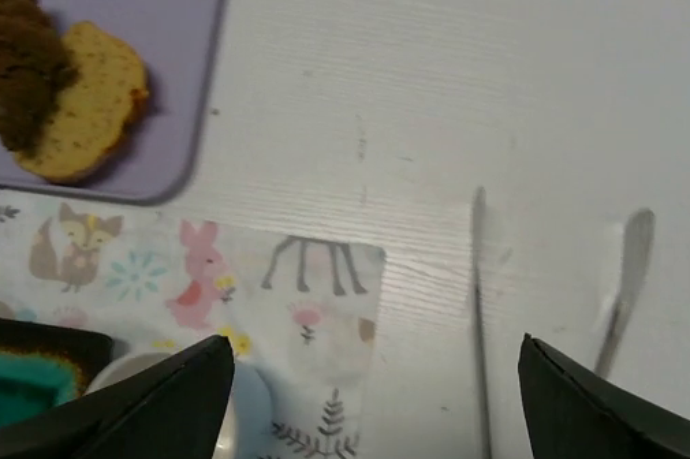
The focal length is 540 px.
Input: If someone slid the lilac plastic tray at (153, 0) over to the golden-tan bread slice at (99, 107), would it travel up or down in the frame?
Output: down
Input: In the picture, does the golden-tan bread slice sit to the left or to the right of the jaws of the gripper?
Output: left
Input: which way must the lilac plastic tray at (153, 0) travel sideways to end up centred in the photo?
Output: right
